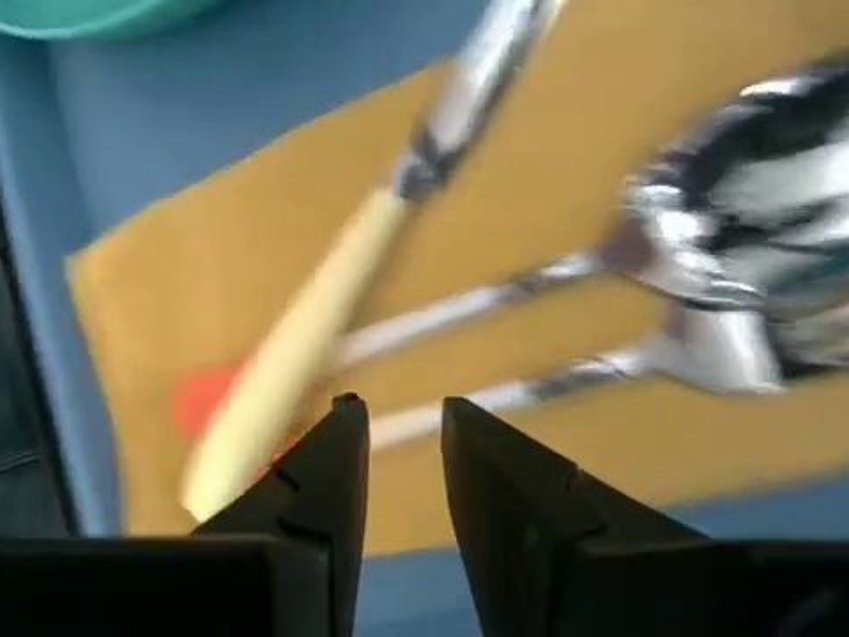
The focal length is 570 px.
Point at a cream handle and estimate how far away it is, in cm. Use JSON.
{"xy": [255, 414], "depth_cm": 16.3}
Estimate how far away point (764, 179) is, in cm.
10.8
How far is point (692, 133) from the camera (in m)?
0.114
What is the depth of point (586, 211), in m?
0.124
